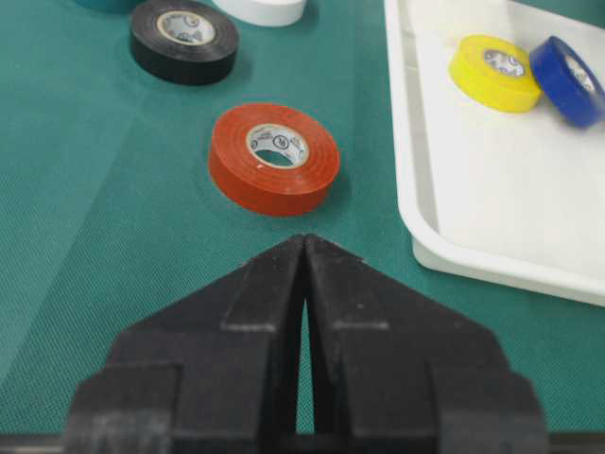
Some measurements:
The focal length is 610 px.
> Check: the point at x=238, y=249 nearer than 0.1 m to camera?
nope
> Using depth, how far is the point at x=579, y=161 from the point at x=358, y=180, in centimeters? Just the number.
19.2
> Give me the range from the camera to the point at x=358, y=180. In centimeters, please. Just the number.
38.1
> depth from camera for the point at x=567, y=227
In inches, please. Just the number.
15.9
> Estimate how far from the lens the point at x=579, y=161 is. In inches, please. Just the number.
18.1
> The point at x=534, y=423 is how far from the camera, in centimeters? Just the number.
6.7
